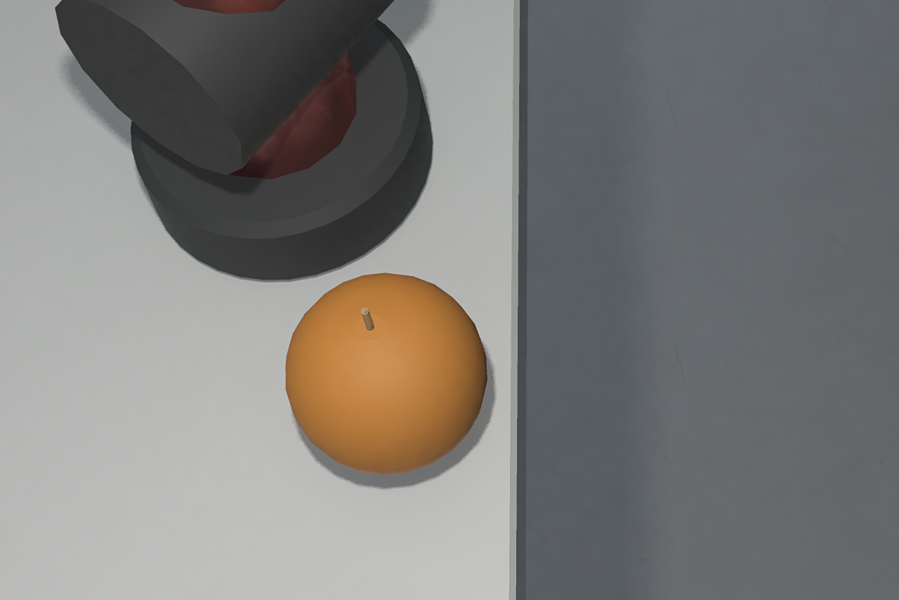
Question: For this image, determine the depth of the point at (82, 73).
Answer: Close to 910 mm.

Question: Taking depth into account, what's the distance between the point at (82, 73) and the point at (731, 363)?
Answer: It comes to 987 mm.

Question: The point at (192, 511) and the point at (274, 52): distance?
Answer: Around 157 mm, point to point.

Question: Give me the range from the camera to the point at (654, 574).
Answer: Roughly 1749 mm.

